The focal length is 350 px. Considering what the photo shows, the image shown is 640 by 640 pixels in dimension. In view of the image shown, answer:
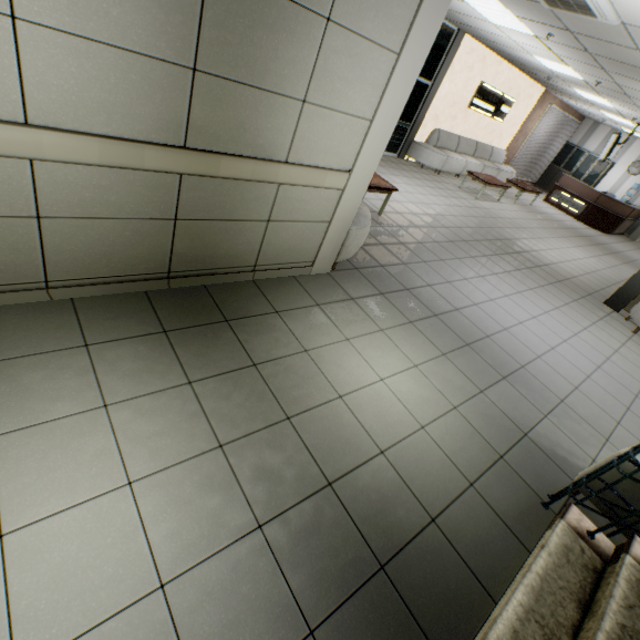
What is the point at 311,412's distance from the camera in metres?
2.56

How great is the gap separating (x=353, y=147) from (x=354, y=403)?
220cm

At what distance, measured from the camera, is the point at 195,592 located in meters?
1.59

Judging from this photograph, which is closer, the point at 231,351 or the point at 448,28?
the point at 231,351

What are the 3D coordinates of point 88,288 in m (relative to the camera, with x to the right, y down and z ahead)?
(-1.70, -0.23, 2.56)

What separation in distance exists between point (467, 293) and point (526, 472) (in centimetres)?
276

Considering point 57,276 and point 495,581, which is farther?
point 57,276

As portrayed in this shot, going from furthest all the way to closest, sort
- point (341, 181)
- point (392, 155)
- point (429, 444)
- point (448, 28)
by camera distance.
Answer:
point (392, 155) > point (448, 28) > point (341, 181) > point (429, 444)

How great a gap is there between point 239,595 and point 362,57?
11.1 ft

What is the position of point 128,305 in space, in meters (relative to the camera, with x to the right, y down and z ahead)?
(-1.47, -0.12, 2.69)

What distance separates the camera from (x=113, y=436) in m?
1.95

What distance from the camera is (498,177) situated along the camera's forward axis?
44.2 ft

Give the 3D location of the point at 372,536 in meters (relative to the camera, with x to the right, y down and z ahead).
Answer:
(0.30, 1.25, 2.07)

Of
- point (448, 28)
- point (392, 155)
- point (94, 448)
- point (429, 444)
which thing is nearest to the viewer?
point (94, 448)

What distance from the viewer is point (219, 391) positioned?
7.92ft

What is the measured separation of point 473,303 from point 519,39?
20.1 feet

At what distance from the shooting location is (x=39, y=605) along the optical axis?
54.9 inches

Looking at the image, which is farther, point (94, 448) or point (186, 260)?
point (186, 260)

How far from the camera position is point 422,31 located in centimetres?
267

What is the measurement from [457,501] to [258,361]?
1709 millimetres

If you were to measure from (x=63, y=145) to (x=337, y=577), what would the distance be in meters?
2.70

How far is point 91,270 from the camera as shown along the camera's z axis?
2505mm

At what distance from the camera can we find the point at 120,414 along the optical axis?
2053 millimetres
